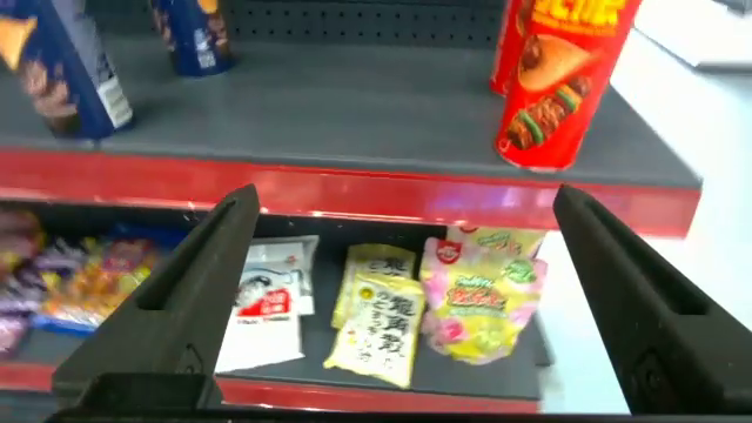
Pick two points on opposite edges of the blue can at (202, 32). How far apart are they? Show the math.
Real size: about 6.5 cm
Opposite edges: (165, 41), (225, 27)
Size in the image = sqrt((225 - 165)^2 + (41 - 27)^2) = 62 px
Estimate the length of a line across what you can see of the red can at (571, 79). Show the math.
Real size: about 6.1 cm
Opposite edges: (517, 58), (602, 92)
Size in the image = sqrt((602 - 517)^2 + (92 - 58)^2) = 92 px
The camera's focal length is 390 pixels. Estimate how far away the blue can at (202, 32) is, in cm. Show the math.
Depth = focal length * real size / size in the image = 390 * 6.5 / 62 = 40.9 cm
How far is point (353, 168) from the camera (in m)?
0.308
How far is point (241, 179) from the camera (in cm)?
30.6
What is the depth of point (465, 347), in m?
0.614
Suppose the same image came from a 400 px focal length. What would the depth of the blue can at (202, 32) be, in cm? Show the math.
Depth = focal length * real size / size in the image = 400 * 6.5 / 62 = 41.9 cm
